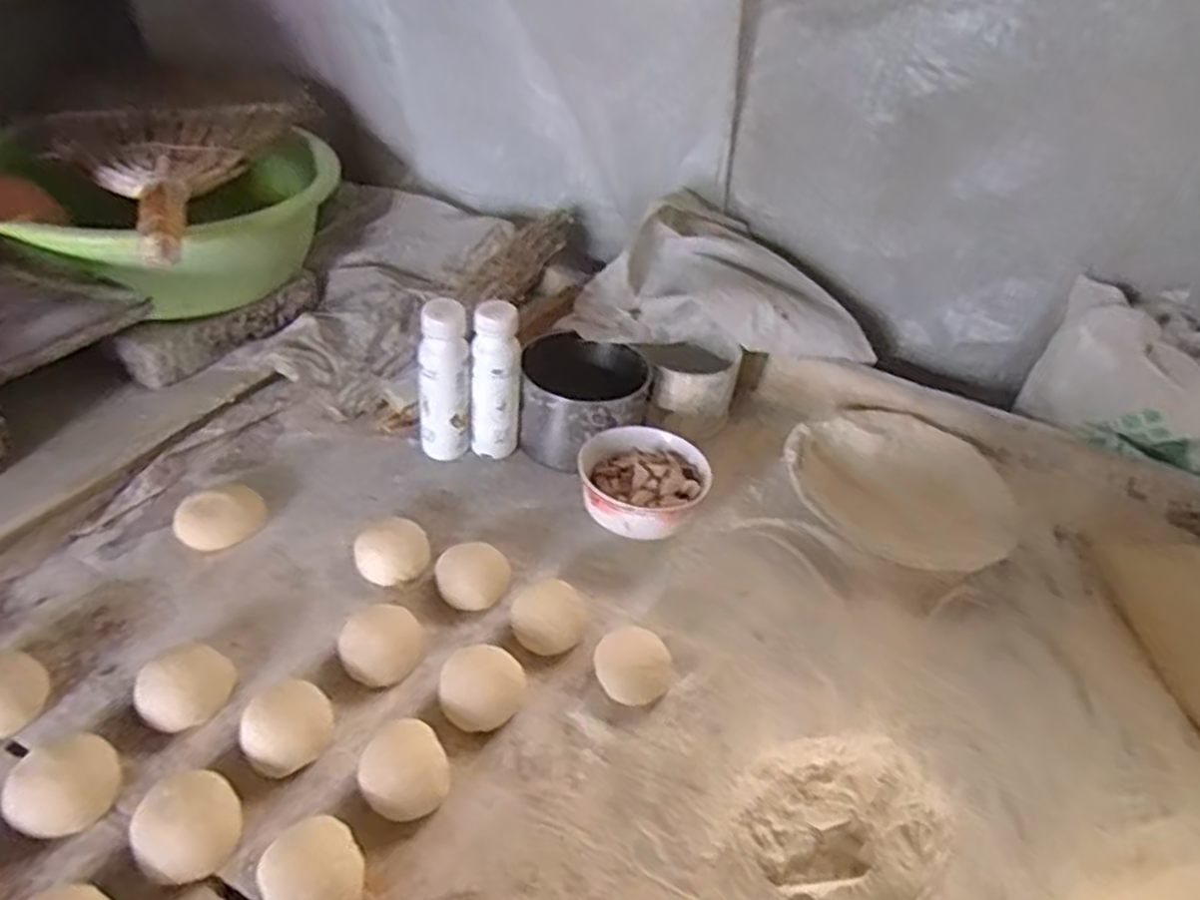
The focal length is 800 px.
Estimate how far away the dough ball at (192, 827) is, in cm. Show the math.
Opposite edges: (185, 770), (185, 884)
Physical size ≈ 7.1 cm
Size in pixels = 884 - 770 = 114 px
Distance = focal length × physical size / size in pixels = 800 × 7.1 / 114 = 49.8 cm
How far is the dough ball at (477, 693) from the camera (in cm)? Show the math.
Opposite edges: (437, 688), (527, 688)
Physical size ≈ 6.9 cm
Size in pixels = 527 - 437 = 90 px
Distance = focal length × physical size / size in pixels = 800 × 6.9 / 90 = 61.3 cm
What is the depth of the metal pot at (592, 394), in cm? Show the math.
Opposite edges: (571, 332), (571, 472)
Physical size ≈ 15.1 cm
Size in pixels = 472 - 332 = 140 px
Distance = focal length × physical size / size in pixels = 800 × 15.1 / 140 = 86.3 cm
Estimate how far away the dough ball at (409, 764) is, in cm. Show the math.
Opposite edges: (403, 718), (403, 822)
Physical size ≈ 7.2 cm
Size in pixels = 822 - 718 = 104 px
Distance = focal length × physical size / size in pixels = 800 × 7.2 / 104 = 55.4 cm
